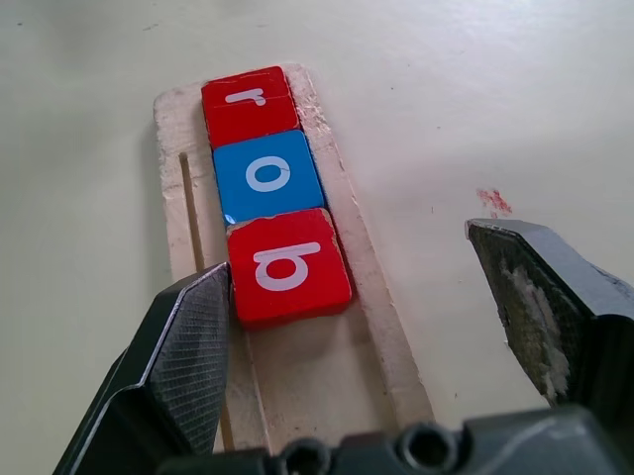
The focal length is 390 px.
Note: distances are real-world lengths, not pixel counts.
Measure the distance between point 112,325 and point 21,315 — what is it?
0.029 metres

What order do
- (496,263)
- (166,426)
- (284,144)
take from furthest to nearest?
(284,144)
(496,263)
(166,426)

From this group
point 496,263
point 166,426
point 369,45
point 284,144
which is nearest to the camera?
point 166,426

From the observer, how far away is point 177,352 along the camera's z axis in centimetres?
7.0

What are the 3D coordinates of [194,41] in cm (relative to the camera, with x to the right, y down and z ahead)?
(-5.1, -8.5, 16.8)

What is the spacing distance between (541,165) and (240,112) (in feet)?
0.351

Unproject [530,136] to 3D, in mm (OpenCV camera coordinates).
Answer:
(80, -37, 142)

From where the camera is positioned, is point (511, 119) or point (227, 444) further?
point (511, 119)

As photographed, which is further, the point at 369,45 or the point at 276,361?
the point at 369,45

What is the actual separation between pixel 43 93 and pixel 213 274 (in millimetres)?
125

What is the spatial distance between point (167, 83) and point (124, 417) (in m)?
0.136

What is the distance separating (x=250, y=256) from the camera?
0.360ft

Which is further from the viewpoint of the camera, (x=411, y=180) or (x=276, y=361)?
(x=411, y=180)

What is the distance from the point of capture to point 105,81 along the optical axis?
159mm

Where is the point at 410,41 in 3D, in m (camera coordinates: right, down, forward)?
(0.042, -0.083, 0.165)

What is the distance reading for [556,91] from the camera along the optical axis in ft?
0.494

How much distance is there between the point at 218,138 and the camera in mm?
130

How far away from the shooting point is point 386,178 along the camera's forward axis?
0.135 m

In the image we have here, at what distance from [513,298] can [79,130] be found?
0.514 feet

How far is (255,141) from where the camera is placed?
129 millimetres

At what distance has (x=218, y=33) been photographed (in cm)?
17.0

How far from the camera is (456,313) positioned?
0.114 m

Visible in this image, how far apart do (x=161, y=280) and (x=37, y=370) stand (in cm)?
4.2
